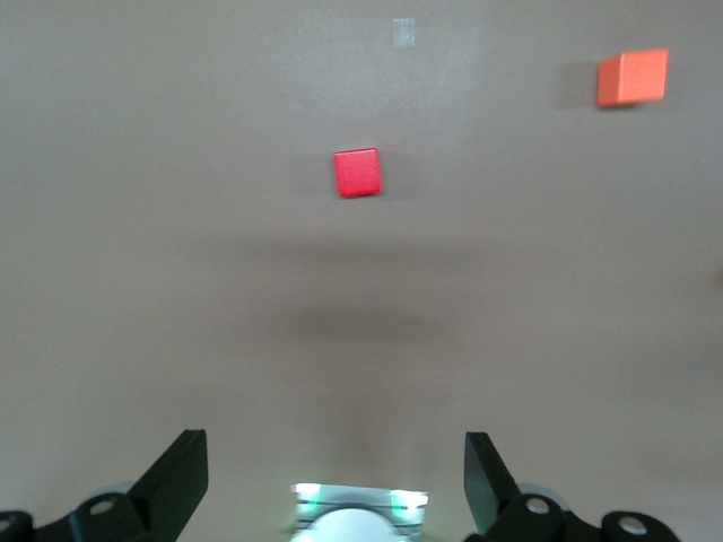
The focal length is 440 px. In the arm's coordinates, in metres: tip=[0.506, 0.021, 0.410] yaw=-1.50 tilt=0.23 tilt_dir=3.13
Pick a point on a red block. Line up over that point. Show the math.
Red block: at (357, 166)
Going straight down, the gripper lands at: (362, 222)
Error right in the picture: about -0.003 m
Error up in the picture: about 0.073 m
Picture right, in the arm's axes = (cos(yaw), sin(yaw)) = (cos(-1.50), sin(-1.50)) = (0.071, -0.997)
Picture up, in the arm's axes = (-sin(yaw), cos(yaw)) = (0.997, 0.071)
Move = error right * picture right + error up * picture up = -0.003 * (0.071, -0.997) + 0.073 * (0.997, 0.071) = (0.073, 0.008) m
Target = tip + move = (0.506, 0.021) + (0.073, 0.008) = (0.579, 0.029) m
Distance to move = sqrt(0.073^2 + 0.008^2) = 0.073 m
Lined up to begin with (within 0.02 m)? 0.073 >= 0.02, so no
